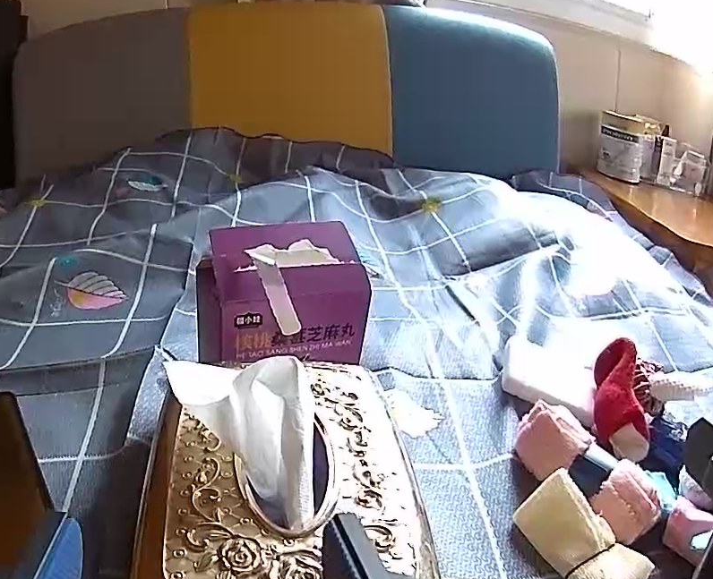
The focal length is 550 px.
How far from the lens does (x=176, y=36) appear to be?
3.144 ft

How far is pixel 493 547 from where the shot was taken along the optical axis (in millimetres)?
325

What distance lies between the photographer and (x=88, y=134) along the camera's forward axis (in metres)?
0.96

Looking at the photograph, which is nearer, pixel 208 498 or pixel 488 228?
pixel 208 498

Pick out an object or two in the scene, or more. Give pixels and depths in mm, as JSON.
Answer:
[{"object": "gold tissue box", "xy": [285, 522], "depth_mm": 195}, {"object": "purple carton", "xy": [285, 289], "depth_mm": 320}]

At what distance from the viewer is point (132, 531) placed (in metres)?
0.29

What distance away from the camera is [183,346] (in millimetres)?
470

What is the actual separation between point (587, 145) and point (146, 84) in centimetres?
114.0

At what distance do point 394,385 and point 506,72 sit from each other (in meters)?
0.85

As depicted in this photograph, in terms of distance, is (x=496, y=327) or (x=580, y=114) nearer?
(x=496, y=327)

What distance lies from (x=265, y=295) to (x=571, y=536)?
0.25 meters

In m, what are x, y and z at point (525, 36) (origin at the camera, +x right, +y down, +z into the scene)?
(0.394, -0.545, 1.070)

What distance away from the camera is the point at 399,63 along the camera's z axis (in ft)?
3.35

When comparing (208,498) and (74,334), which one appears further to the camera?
(74,334)

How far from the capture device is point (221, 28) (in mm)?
969

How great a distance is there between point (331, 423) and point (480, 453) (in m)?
0.20

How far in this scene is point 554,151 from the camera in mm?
1113

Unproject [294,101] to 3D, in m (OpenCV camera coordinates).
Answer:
(-0.101, -0.358, 1.004)
